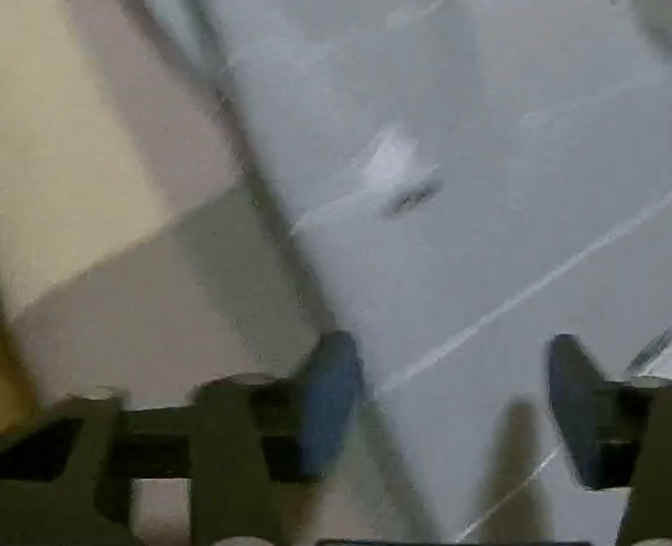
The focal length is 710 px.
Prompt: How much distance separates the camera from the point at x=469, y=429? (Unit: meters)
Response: Looks like 0.185 m.

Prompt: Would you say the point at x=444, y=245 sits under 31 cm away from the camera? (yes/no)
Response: Yes

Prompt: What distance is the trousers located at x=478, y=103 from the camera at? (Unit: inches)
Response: It's about 8.6 in away.

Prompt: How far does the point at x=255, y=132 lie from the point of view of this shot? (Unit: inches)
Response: I'd estimate 8.2 in.

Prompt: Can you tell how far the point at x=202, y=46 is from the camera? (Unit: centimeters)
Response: About 21.9 cm.

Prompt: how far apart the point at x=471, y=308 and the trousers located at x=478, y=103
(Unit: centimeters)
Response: Roughly 6.8 cm in a straight line.

